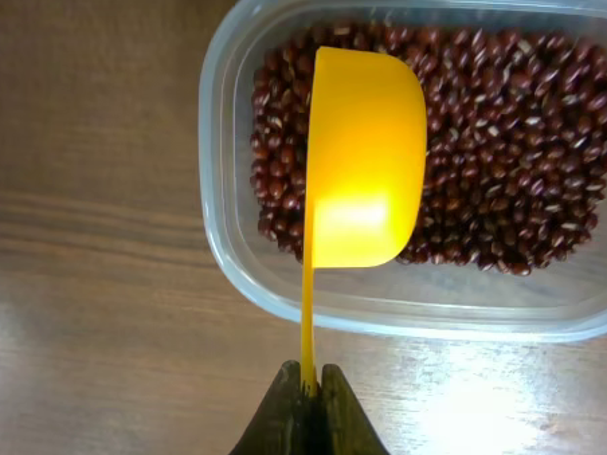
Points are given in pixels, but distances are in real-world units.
How far is pixel (11, 408) away from pixel (423, 291)? Tell me briefly.
=> Around 0.272 metres, point to point.
Say the depth of pixel (384, 278). Tell me briefly.
=> 0.229 metres.
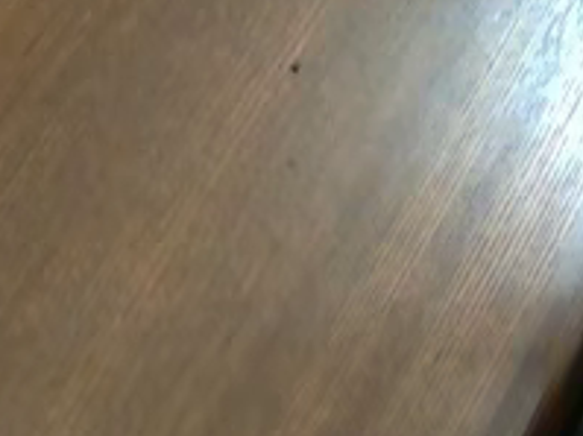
How far is pixel (446, 340) away from pixel (338, 308)? Tell me briefly.
=> Around 0.042 metres, point to point.
Say the depth of pixel (446, 340). Tell me briefly.
=> 0.358 metres.
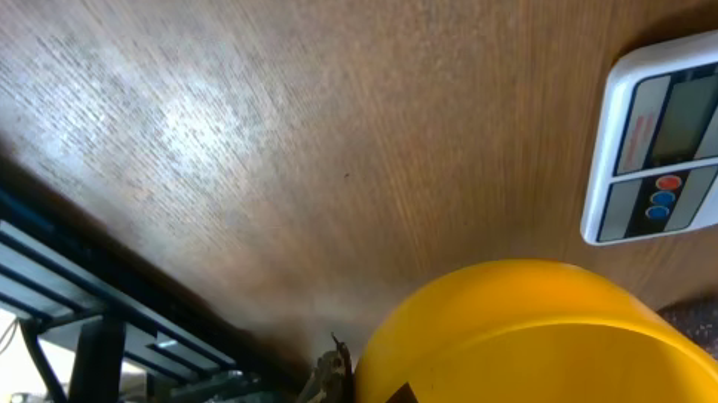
How far is pixel (613, 267) away from pixel (641, 202)? Tell me briefly.
=> Around 0.125 metres, point to point.
Say the depth of pixel (641, 202). Tell me briefly.
=> 0.271 metres.
